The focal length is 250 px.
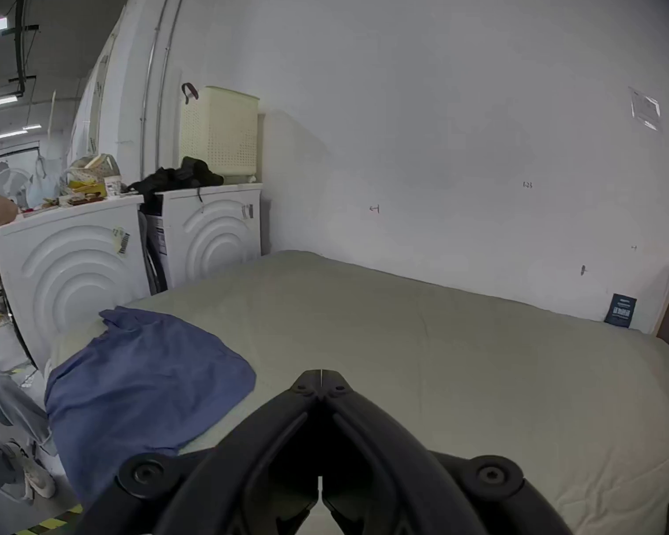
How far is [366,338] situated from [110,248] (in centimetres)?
87.1

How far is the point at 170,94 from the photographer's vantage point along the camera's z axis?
49.23 inches

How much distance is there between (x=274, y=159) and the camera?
1.30m

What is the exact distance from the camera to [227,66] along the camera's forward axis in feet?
4.24

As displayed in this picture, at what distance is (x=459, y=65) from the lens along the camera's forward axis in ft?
2.40

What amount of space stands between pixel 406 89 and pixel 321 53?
519 mm

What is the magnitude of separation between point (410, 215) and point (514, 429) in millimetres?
887

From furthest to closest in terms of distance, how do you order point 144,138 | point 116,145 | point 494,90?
1. point 144,138
2. point 116,145
3. point 494,90

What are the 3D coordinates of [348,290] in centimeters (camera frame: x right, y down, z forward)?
(4.9, 8.2, 87.3)

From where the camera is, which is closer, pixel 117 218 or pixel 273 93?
pixel 117 218

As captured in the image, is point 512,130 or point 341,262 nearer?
point 512,130

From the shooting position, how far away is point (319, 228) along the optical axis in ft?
4.19

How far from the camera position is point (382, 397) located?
425mm

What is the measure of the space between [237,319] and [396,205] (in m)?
0.79

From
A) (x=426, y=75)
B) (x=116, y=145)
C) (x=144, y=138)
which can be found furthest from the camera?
(x=144, y=138)

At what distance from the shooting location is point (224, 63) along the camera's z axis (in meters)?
1.29

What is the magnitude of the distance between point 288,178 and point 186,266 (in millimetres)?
708

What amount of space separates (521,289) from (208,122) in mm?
1550

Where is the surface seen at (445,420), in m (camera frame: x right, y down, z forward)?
(0.200, 0.272, 0.367)

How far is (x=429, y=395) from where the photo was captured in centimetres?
42.5

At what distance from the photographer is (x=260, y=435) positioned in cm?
6.1

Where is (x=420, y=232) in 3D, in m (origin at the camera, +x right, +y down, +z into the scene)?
(0.370, -0.149, 1.035)

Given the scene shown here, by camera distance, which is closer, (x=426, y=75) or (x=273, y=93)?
(x=426, y=75)
